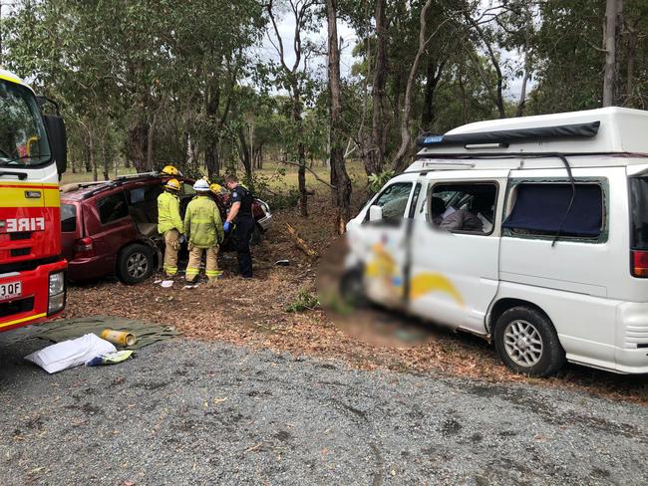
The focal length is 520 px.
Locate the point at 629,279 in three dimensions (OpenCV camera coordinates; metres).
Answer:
(2.32, 0.28, 3.96)

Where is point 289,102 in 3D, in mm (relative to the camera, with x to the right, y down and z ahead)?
(-926, -3799, 14070)

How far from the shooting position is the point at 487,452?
3535 mm

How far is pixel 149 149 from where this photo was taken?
14.0m

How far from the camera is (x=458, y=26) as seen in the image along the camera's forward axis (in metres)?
15.0

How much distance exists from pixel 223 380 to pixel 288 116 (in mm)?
10145

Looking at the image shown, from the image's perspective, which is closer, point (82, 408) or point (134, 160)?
point (82, 408)

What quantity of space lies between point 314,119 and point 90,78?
509 centimetres

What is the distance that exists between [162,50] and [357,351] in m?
9.26

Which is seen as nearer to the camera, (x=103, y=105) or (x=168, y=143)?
(x=103, y=105)

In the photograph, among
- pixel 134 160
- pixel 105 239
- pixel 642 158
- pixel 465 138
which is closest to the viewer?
pixel 642 158

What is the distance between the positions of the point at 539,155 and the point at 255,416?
3314 millimetres

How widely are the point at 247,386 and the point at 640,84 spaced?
12200 mm

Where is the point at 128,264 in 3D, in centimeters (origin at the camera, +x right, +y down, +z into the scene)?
(-348, 38, 928)

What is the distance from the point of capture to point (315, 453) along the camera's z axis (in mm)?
3537

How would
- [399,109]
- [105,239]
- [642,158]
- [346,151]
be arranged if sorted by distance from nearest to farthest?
[642,158] → [105,239] → [346,151] → [399,109]

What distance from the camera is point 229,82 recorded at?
13297 mm

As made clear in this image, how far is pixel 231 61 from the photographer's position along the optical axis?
13.1 meters

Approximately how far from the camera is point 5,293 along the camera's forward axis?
4492mm

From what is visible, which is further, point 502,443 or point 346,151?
point 346,151

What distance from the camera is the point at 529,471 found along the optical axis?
3303 millimetres

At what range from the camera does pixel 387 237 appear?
2326 mm

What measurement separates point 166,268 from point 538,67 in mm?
14616
